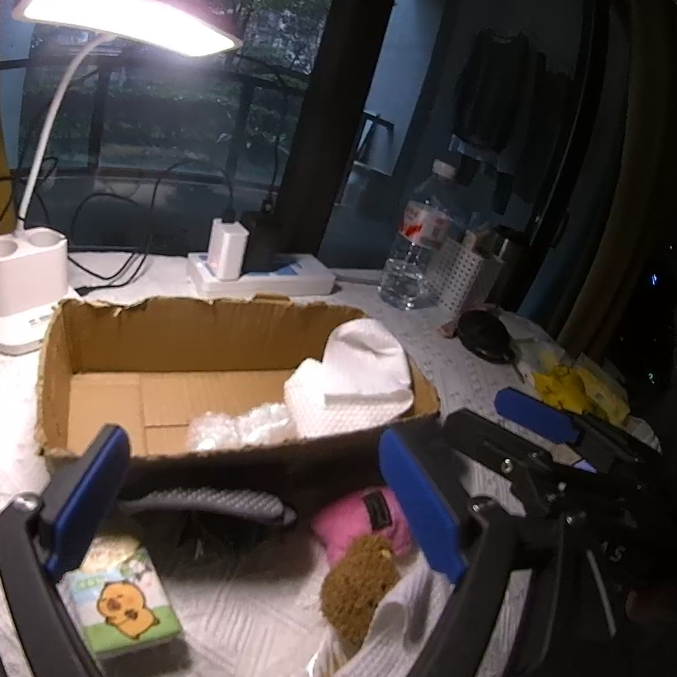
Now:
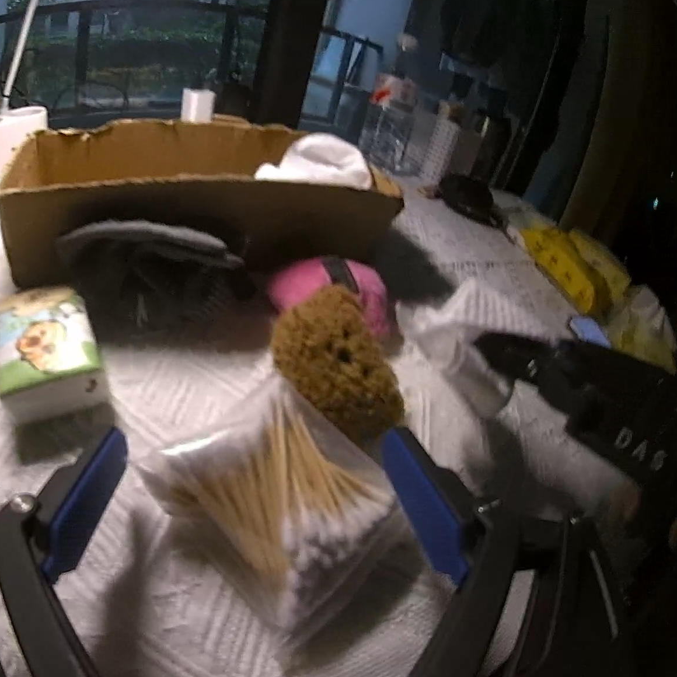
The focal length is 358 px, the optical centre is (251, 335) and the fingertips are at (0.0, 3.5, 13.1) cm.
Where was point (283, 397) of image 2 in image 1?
[334, 646]
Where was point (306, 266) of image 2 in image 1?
[349, 504]
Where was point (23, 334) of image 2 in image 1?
[101, 596]
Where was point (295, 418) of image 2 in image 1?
[342, 662]
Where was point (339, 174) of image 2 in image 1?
[381, 377]
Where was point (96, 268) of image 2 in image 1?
[156, 518]
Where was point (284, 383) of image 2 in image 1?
[334, 633]
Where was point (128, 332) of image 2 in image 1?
[186, 565]
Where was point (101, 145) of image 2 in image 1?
[133, 322]
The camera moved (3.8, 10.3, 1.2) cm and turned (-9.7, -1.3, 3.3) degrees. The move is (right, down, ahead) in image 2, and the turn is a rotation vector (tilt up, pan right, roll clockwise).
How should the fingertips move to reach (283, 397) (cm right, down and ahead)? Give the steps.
In image 1: (334, 646)
Lens distortion: too large to triangulate
Depth ≈ 12.9 cm
Right of the camera = (x - centre x) × depth / focal length = (283 - 251) × 12.9 / 358 = 1.2 cm
Down from the camera = (y - centre y) × depth / focal length = (397 - 335) × 12.9 / 358 = 2.2 cm
Offset = (right, down, depth) - fingertips = (1.2, 2.2, 12.9) - (0.0, 3.5, 13.1) = (1.2, -1.3, -0.2) cm
If I closed now, would that point be between the fingertips? maybe
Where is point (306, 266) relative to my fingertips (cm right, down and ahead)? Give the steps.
In image 1: (349, 504)
Lens distortion: too large to triangulate
Depth ≈ 19.4 cm
Right of the camera = (x - centre x) × depth / focal length = (306 - 251) × 19.4 / 358 = 3.0 cm
Down from the camera = (y - centre y) × depth / focal length = (266 - 335) × 19.4 / 358 = -3.7 cm
Offset = (right, down, depth) - fingertips = (3.0, -3.7, 19.4) - (0.0, 3.5, 13.1) = (3.0, -7.2, 6.3) cm
If I closed now, would that point be between the fingertips? no
